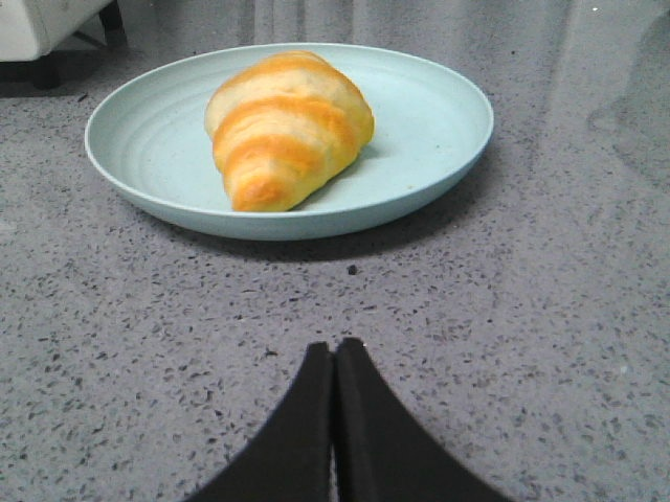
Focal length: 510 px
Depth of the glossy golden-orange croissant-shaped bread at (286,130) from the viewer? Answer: Approximately 22.4 centimetres.
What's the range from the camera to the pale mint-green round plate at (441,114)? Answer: Approximately 29.7 centimetres.
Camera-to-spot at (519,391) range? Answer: Approximately 16.0 centimetres.
